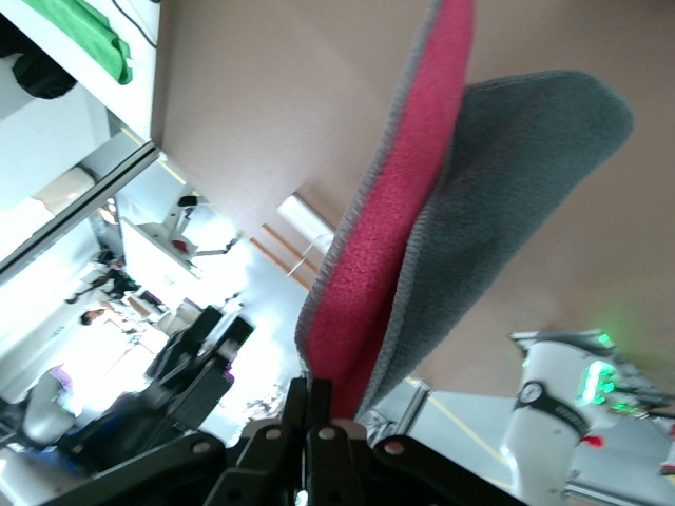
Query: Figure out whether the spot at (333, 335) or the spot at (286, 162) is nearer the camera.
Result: the spot at (333, 335)
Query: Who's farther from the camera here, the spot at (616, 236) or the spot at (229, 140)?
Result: the spot at (229, 140)
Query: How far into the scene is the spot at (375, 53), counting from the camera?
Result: 21.6 in
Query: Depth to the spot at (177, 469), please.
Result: 4.0 in
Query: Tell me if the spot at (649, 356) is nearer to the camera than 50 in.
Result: yes
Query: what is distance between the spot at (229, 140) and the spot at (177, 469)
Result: 36.5 in
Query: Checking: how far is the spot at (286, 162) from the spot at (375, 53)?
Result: 14.8 in
